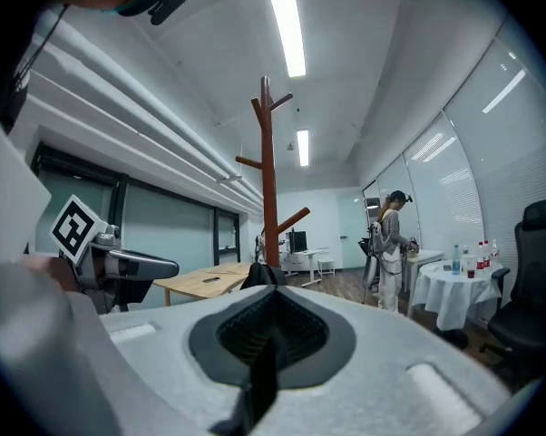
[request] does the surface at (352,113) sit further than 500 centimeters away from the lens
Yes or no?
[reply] No
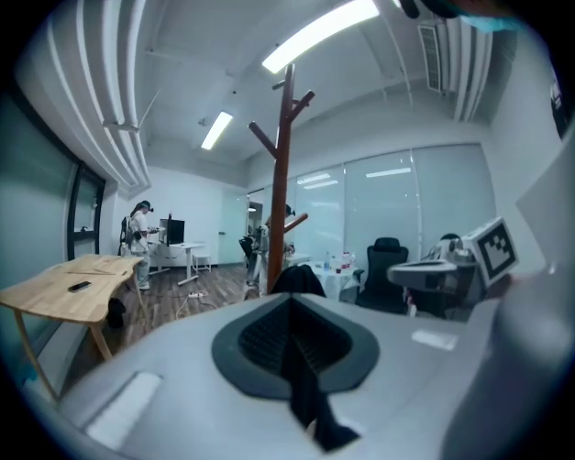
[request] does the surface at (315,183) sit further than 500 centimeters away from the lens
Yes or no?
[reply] No
